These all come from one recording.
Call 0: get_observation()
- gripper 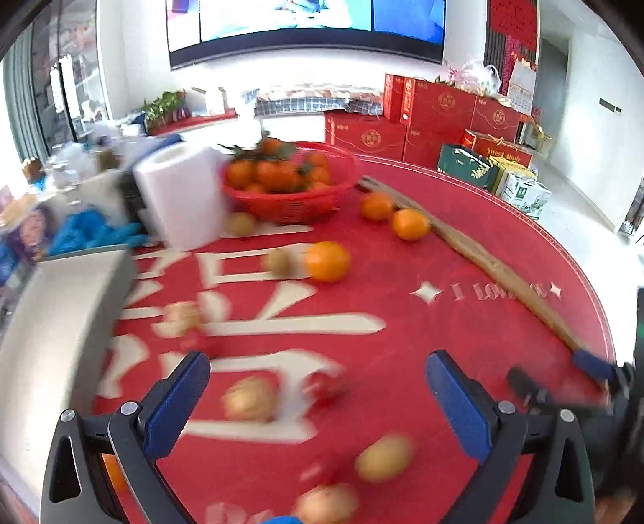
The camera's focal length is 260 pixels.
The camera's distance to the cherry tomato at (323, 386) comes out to 13.7 cm.
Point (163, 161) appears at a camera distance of 19.6 cm.
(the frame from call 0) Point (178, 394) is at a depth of 7.4 cm.
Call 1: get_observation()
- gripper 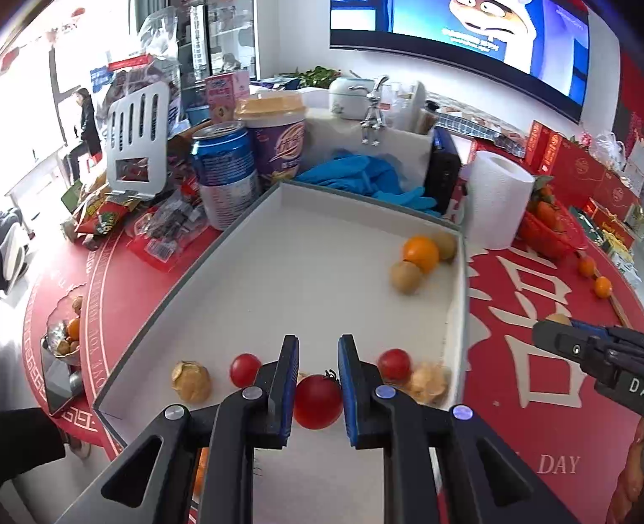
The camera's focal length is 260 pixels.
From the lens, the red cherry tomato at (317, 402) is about 9.6 cm away.
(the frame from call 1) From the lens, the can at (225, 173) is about 22.3 cm away.
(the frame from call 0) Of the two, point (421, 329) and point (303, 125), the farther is point (303, 125).
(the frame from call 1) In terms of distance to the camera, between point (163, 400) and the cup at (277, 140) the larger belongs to the cup at (277, 140).
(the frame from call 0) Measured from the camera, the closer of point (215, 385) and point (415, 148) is point (215, 385).
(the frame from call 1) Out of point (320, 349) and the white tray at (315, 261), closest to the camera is point (320, 349).
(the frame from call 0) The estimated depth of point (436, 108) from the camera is 110.0 cm.
